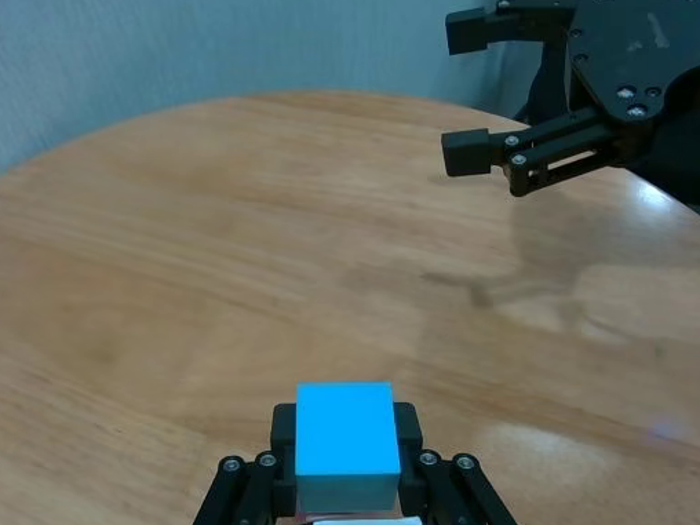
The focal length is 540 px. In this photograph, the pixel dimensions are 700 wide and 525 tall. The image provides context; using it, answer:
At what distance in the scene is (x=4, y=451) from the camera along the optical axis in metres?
0.25

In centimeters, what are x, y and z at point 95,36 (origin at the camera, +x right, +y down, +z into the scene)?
(-20.3, -18.1, 41.9)

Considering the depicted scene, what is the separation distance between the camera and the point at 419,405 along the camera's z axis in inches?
10.53

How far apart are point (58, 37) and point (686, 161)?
0.91 m

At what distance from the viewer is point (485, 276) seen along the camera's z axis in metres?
0.32

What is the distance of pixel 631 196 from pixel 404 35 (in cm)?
58.5

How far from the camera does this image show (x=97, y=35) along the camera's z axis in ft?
1.38

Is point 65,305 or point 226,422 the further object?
point 65,305

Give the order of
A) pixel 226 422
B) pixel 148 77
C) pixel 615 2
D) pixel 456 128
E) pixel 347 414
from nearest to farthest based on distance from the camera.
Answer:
1. pixel 347 414
2. pixel 615 2
3. pixel 226 422
4. pixel 456 128
5. pixel 148 77

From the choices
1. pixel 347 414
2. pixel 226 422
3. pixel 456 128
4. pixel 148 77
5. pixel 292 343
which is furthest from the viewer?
pixel 148 77

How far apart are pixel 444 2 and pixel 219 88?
52.1 centimetres

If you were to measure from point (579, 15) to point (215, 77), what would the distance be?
0.40 metres

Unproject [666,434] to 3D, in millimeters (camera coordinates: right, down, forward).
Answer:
(145, 80, 257)

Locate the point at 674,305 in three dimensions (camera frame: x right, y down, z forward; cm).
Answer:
(17.5, 2.3, 30.4)

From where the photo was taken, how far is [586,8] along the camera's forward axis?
23.3 cm

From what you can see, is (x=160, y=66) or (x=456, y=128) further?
(x=160, y=66)

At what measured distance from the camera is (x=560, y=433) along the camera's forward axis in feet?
0.84

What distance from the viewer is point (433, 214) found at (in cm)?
35.4

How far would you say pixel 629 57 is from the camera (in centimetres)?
21.3

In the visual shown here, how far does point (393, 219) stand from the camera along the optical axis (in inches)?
13.83

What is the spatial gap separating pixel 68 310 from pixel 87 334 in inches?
0.96

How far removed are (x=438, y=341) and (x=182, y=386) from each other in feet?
0.45

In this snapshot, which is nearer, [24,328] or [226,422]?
[226,422]
